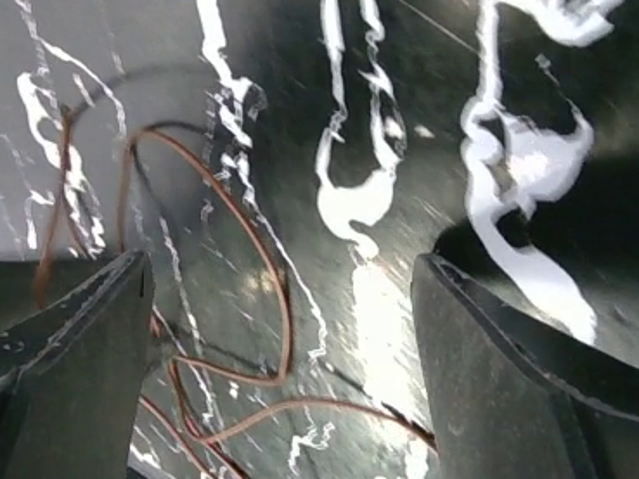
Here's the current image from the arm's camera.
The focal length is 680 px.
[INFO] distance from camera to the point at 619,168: 11.5 cm
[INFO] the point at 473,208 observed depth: 13.8 cm
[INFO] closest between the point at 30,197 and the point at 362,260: the point at 362,260
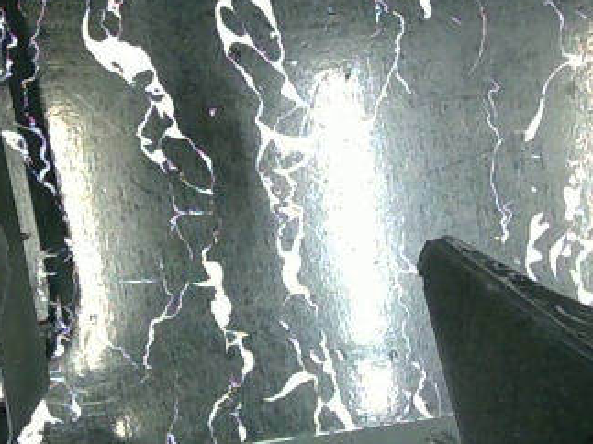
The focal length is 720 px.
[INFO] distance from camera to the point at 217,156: 29.8 cm
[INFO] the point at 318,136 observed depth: 30.2 cm
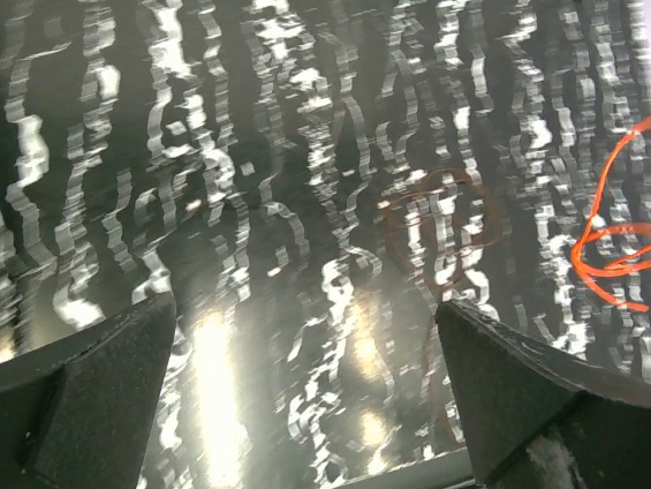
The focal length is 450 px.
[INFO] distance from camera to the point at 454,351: 13.5 cm
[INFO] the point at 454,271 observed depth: 48.7 cm
